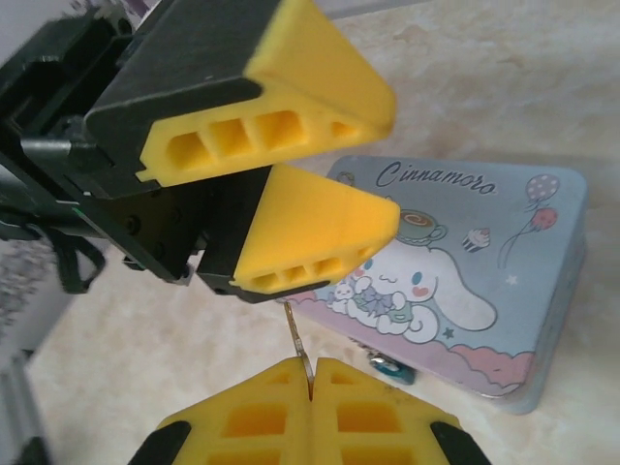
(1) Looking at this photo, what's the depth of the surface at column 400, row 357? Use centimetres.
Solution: 20.5 cm.
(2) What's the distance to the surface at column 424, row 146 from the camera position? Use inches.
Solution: Depth: 14.4 in.
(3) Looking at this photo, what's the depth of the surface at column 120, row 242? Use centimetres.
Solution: 11.8 cm from the camera.
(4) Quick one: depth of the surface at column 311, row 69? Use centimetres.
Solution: Approximately 8.3 cm.
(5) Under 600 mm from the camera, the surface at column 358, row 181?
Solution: yes
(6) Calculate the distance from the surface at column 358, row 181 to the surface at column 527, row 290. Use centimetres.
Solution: 13.8 cm
